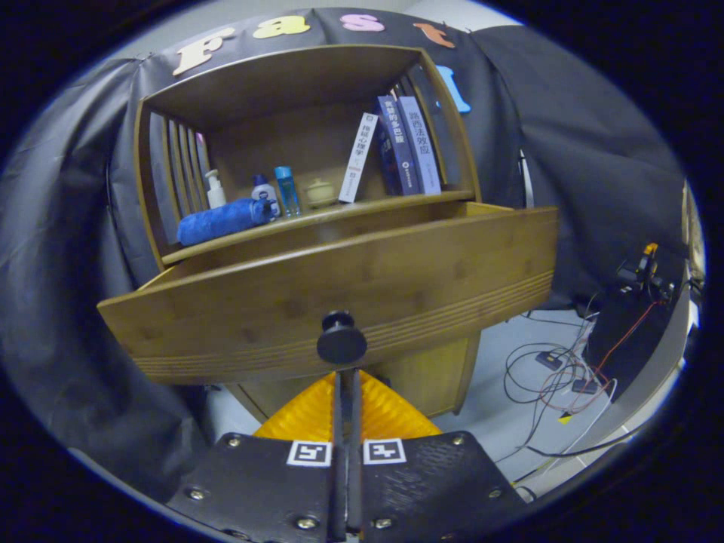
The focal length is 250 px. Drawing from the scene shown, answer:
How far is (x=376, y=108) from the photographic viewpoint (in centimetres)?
43.2

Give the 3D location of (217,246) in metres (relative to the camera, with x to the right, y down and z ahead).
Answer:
(-0.214, -0.046, 0.322)

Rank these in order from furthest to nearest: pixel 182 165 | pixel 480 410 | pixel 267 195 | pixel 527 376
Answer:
1. pixel 527 376
2. pixel 480 410
3. pixel 267 195
4. pixel 182 165

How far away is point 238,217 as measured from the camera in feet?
1.206

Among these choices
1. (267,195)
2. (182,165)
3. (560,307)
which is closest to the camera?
(182,165)

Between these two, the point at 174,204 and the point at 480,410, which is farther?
the point at 480,410

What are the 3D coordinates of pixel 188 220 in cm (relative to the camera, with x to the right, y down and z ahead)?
(-30.7, -10.9, 35.3)

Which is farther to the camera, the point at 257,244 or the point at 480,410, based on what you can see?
the point at 480,410

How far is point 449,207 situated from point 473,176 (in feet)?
0.250

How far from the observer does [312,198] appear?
562 mm

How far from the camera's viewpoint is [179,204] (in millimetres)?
372

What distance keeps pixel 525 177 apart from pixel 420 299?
1.208m

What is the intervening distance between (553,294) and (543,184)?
669 mm

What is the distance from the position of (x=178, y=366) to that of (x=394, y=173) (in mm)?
524

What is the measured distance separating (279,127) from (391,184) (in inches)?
14.95

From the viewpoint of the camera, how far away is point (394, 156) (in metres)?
0.454

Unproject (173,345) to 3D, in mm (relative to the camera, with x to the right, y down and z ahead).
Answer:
(-128, 56, 125)

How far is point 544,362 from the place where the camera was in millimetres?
743

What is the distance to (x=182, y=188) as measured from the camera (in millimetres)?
390

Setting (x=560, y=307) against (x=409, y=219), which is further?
(x=560, y=307)

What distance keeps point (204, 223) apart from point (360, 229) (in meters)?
0.266

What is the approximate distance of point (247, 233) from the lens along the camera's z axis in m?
0.329

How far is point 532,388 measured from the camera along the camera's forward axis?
65.6 cm
